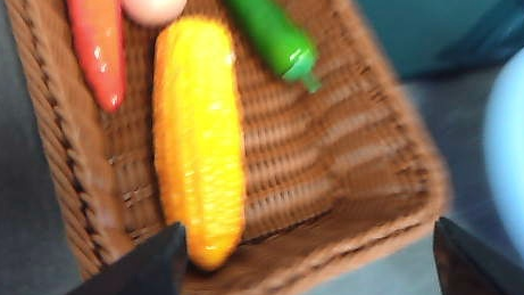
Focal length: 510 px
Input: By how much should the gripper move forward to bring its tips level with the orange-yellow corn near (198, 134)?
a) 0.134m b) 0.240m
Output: a
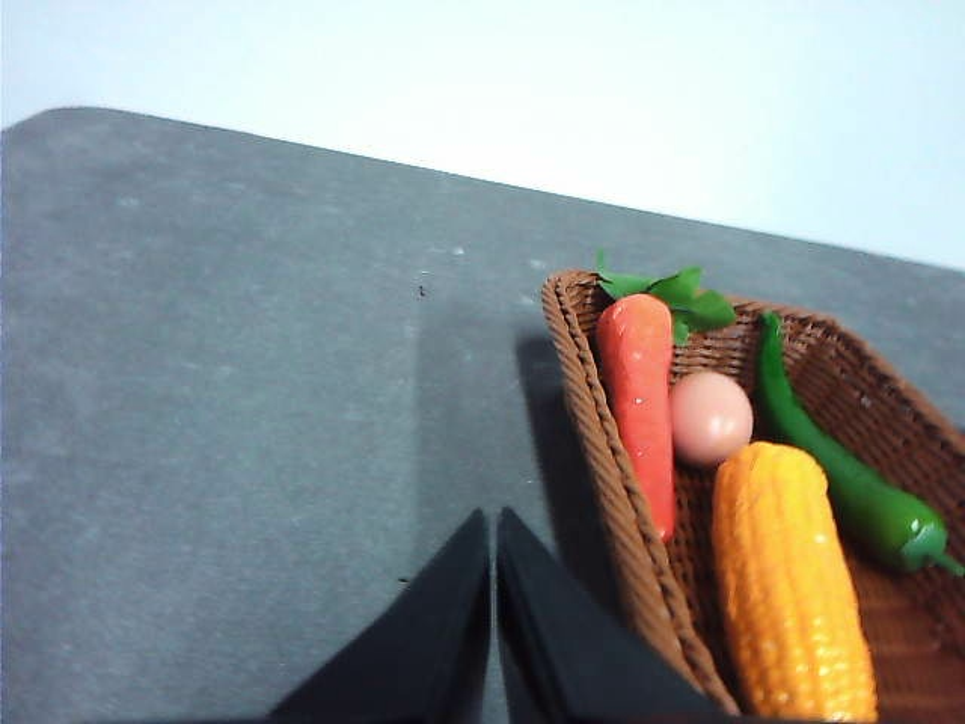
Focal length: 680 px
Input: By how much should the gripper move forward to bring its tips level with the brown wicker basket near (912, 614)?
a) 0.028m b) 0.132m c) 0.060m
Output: b
